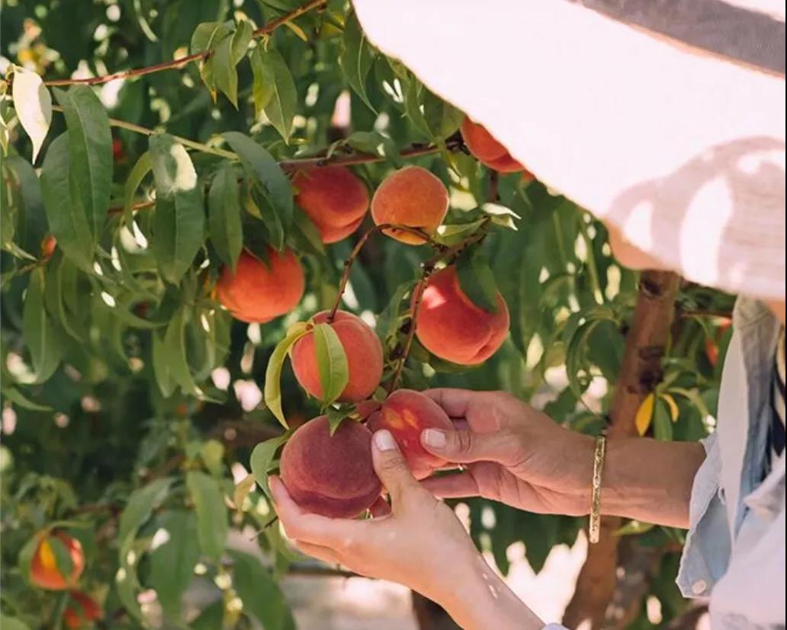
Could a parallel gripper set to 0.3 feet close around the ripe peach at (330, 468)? Yep.
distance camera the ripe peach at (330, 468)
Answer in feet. 4.1
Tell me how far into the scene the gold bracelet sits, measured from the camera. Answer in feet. 4.5
